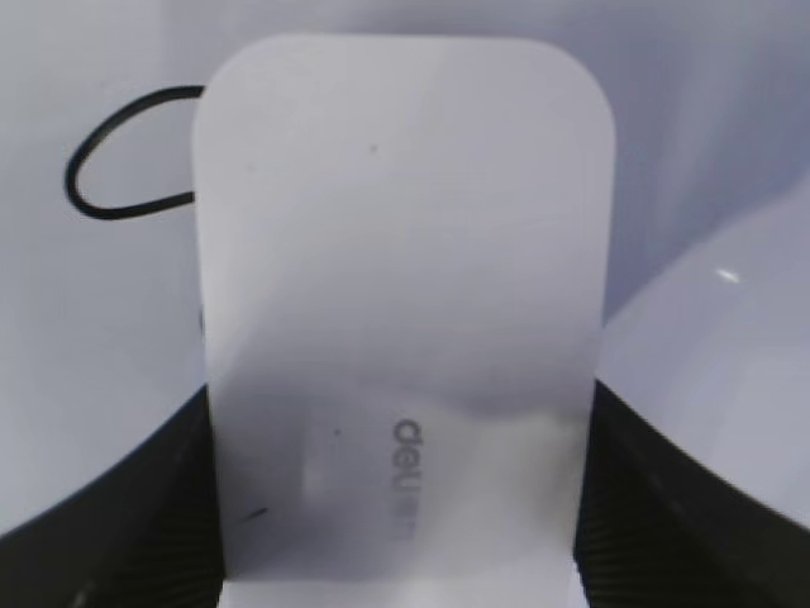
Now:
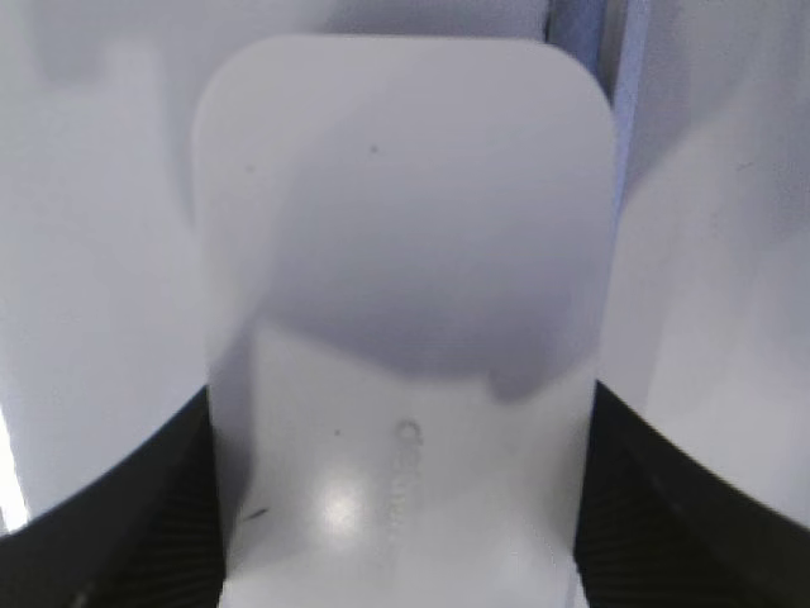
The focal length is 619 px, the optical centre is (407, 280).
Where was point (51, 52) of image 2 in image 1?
out of view
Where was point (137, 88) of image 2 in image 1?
out of view
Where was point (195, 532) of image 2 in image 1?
on the gripper
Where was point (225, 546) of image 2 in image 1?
on the gripper
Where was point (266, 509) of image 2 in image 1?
moved
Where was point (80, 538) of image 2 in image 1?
on the gripper
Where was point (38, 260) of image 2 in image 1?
out of view
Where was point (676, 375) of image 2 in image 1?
out of view
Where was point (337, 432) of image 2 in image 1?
moved
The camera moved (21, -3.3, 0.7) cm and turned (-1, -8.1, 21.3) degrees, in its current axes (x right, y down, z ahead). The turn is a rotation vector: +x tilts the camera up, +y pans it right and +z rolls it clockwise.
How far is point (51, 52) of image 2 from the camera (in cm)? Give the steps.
Match in image 1: out of view, so can't triangulate
Depth by eye ≈ 11.0 cm
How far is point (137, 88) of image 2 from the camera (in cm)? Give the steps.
Match in image 1: out of view, so can't triangulate
Depth by eye ≈ 11.2 cm
